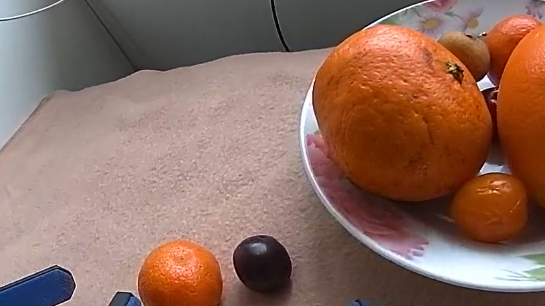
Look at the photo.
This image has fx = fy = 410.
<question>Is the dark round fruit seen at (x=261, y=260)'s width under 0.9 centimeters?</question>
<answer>nope</answer>
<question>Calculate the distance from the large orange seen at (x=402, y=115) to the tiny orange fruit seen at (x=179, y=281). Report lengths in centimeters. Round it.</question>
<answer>10 centimeters</answer>
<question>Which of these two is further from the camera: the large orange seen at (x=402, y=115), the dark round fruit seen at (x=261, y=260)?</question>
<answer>the dark round fruit</answer>
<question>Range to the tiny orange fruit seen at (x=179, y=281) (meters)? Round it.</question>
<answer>0.16 meters</answer>
